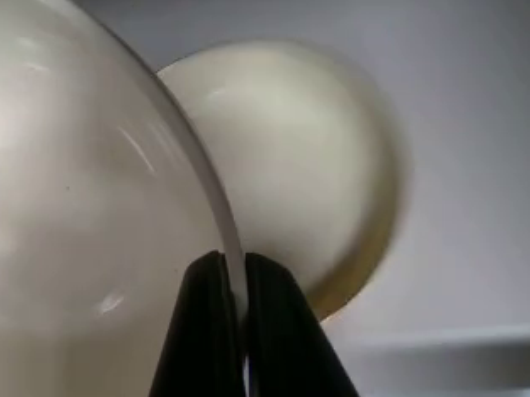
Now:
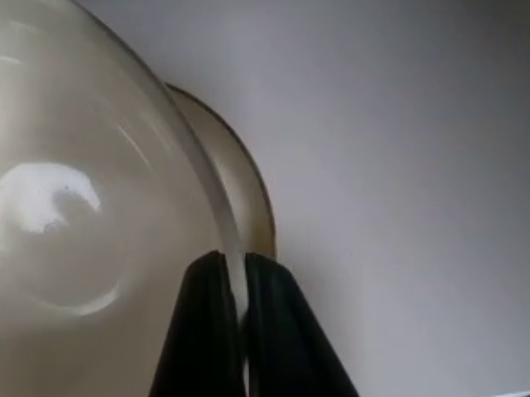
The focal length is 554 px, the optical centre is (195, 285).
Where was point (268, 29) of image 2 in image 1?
[390, 27]
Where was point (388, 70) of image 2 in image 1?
[494, 67]
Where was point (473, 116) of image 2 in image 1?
out of view
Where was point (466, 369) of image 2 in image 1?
out of view
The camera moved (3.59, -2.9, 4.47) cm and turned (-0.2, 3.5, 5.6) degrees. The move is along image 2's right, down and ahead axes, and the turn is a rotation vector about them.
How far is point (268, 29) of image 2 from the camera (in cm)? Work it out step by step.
In image 1: (390, 27)
Lens distortion: small
Without the rotation = (390, 27) rotated by (0.2, -3.5, -5.6) degrees = (328, 13)
Parallax in x = 328 - 268 = 60 px
Pixels from centre = 328 - 195 = 133 px
Depth = (focal length * move right - pixels from centre * move ahead) / parallax = (554 * 3.59 - 133 * 4.47) / 60 = (1988.86 - 594.51) / 60 = 1394.35 / 60 = 23.2 cm
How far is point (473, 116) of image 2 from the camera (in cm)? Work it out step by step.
In image 1: out of view, so can't triangulate
Depth ≈ 19.6 cm
